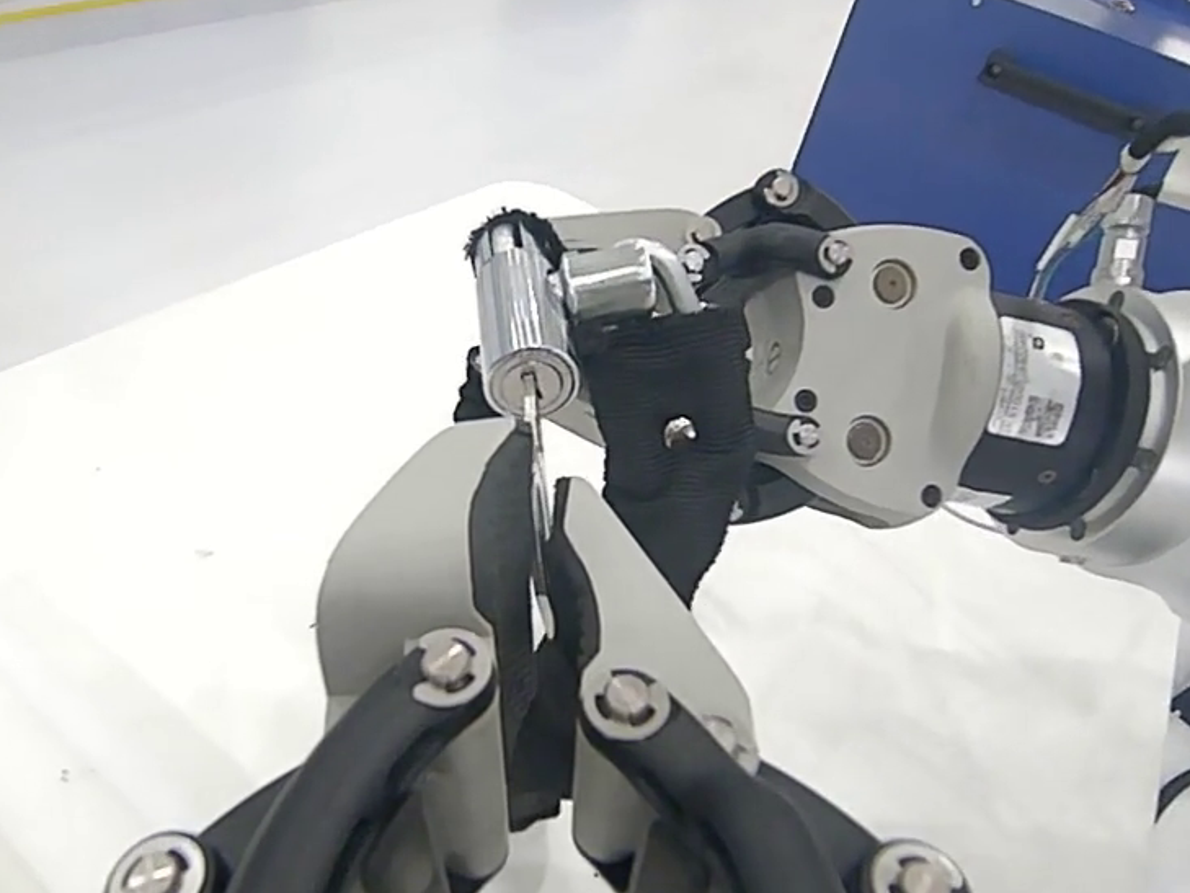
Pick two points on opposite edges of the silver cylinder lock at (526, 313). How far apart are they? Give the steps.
Real size ≈ 1.7 cm
Opposite edges: (479, 319), (568, 309)
Size in the image = √((568 − 479)² + (319 − 309)²) = 90 px
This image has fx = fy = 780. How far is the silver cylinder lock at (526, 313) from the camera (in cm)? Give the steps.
Depth = focal length × real size ÷ size in the image = 780 × 1.7 ÷ 90 = 14.7 cm
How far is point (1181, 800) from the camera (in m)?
1.074
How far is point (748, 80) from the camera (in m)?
3.043
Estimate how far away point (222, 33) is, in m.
2.580
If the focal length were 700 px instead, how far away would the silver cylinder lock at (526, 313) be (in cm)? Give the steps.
Depth = focal length × real size ÷ size in the image = 700 × 1.7 ÷ 90 = 13.2 cm
